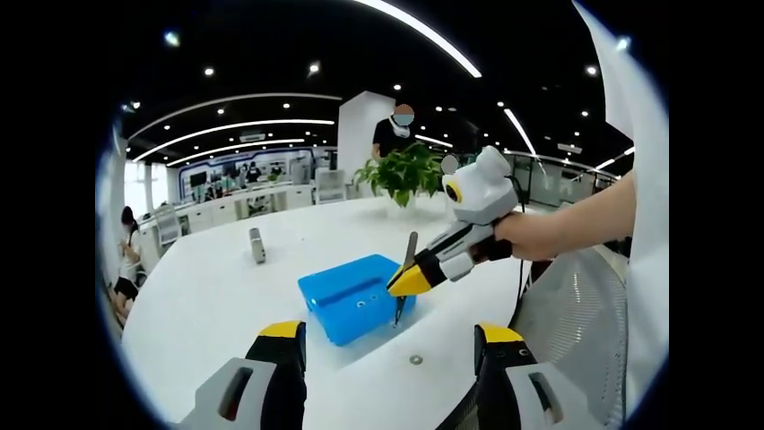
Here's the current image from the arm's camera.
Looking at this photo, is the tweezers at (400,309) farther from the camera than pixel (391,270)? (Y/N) N.
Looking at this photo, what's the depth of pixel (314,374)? 0.166m.
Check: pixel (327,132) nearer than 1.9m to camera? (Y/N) N.
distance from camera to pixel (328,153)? 4.891m.
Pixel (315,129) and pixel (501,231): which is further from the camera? Pixel (315,129).
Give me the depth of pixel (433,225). 0.749m.
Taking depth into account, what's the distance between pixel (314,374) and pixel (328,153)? 5.625m.
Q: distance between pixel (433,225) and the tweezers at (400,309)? 0.562m.
